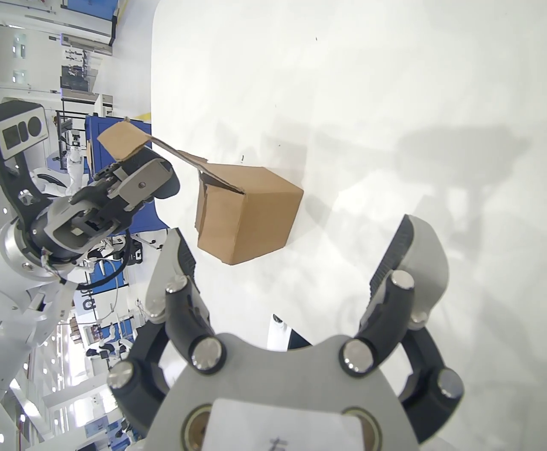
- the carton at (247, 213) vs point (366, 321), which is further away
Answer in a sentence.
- Given the carton at (247, 213) and point (366, 321), the farther one from the lens is the carton at (247, 213).
